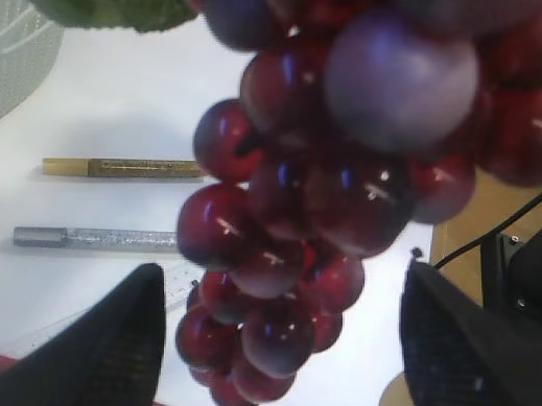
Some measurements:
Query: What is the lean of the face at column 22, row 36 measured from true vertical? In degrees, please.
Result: ~0°
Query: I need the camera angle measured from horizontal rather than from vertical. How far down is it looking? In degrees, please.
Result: ~46°
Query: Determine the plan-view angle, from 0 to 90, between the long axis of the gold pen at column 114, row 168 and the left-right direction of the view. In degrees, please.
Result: ~14°
